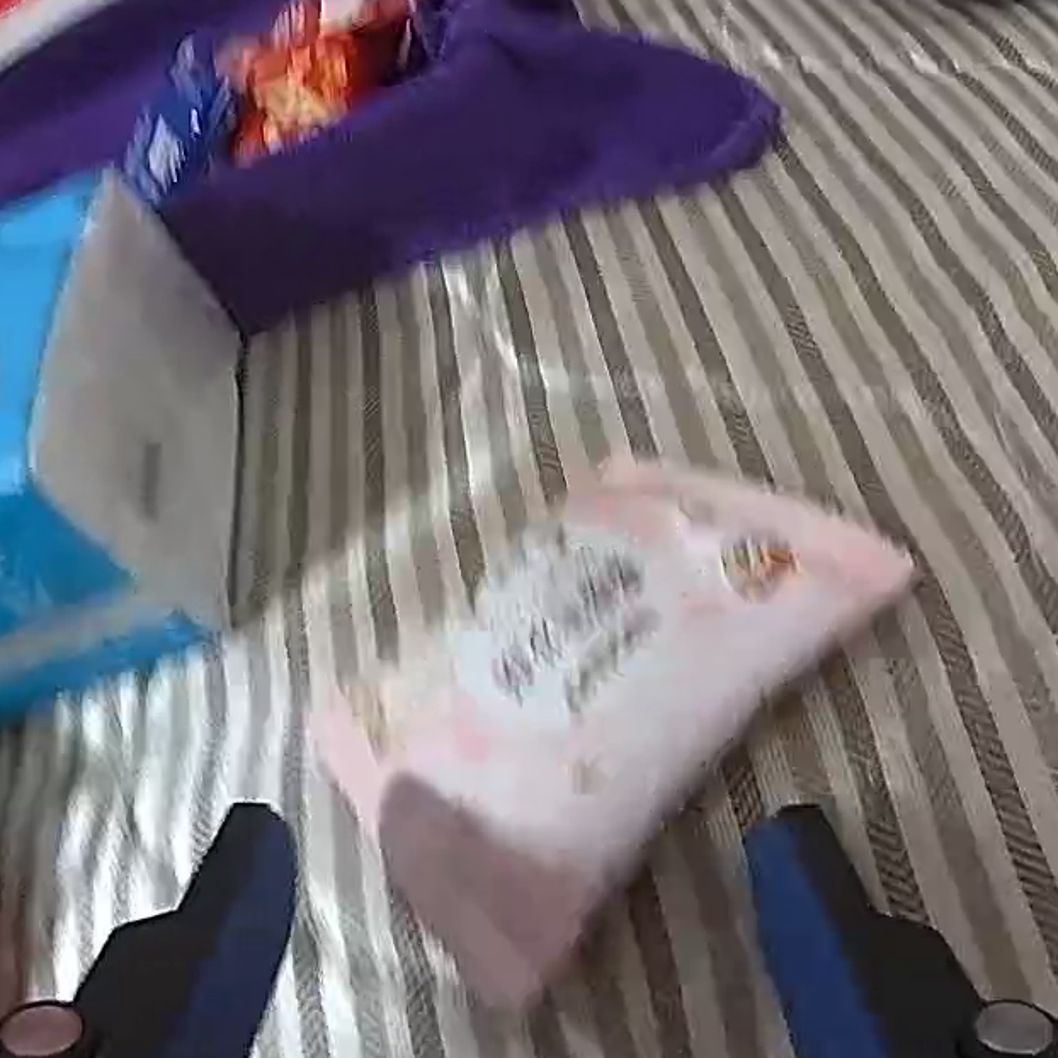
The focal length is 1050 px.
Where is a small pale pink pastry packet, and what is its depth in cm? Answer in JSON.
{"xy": [519, 757], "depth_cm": 13.5}
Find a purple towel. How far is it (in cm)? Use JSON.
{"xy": [528, 113], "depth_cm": 19.9}
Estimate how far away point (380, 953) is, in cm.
13.4
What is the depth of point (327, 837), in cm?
14.7
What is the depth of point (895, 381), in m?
0.162
